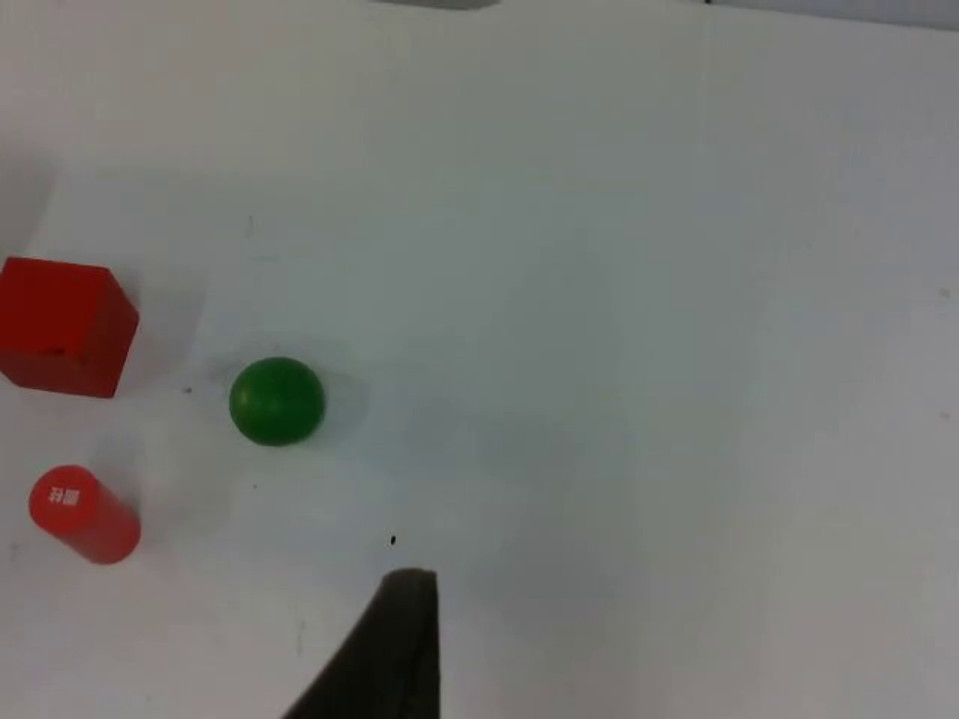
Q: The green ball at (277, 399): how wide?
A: 0.044 m.
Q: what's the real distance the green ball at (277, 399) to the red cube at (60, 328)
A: 0.102 m.
